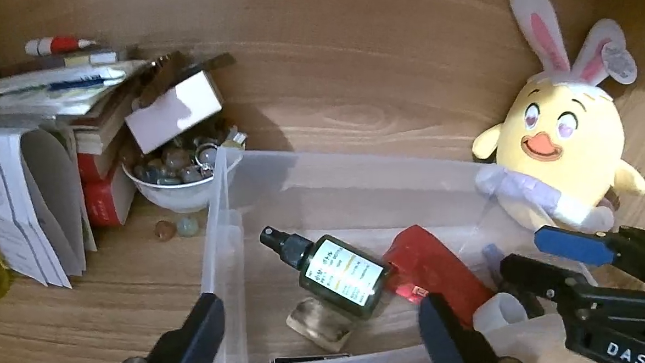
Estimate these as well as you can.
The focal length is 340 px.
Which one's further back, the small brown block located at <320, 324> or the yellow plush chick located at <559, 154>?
the yellow plush chick
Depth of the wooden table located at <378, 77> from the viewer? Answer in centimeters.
Close to 32.1 centimetres.
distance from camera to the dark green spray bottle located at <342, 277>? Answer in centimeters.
That's 20.2 centimetres.
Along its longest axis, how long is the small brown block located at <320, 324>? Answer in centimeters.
Roughly 3.9 centimetres at its longest.
